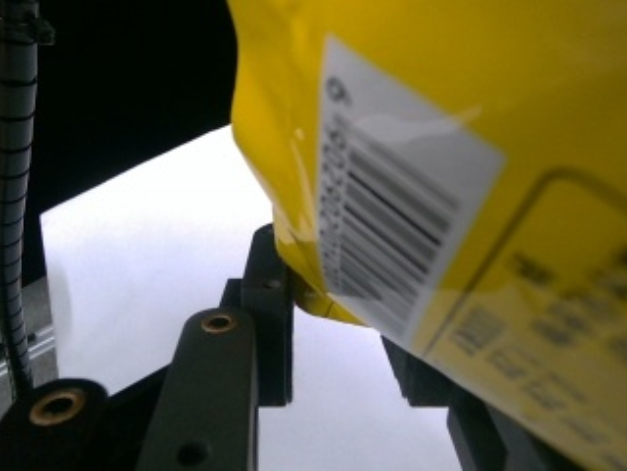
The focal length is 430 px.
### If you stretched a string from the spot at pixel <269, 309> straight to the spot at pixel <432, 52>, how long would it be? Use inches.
about 2.2 inches

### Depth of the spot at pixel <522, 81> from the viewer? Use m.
about 0.035 meters

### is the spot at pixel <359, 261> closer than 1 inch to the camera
no

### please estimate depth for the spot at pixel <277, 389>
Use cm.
about 8.1 centimeters

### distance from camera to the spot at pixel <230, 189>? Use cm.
about 35.4 centimeters

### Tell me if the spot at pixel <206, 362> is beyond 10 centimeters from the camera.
no

